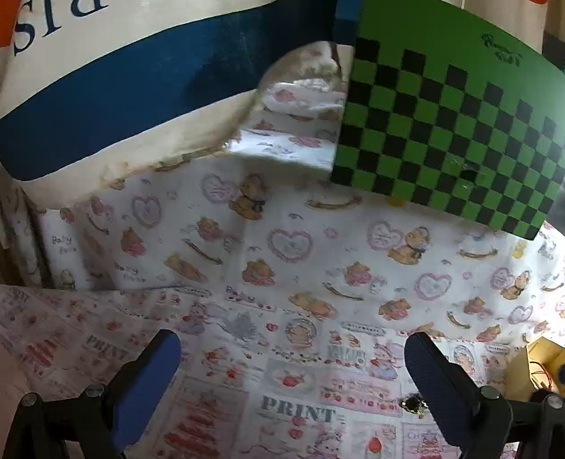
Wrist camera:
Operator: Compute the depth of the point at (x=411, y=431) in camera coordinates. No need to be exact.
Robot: Approximately 15 cm.
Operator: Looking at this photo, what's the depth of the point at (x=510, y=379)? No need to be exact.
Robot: Approximately 17 cm.
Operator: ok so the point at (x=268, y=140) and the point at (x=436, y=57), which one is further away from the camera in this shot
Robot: The point at (x=268, y=140).
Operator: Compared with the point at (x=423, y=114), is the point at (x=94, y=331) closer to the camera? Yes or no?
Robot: No.
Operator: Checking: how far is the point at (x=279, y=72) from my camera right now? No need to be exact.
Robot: Approximately 13 cm.
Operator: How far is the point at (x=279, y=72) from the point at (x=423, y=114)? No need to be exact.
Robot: Approximately 8 cm.
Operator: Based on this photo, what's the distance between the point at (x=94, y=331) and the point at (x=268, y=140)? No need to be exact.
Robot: Approximately 24 cm.
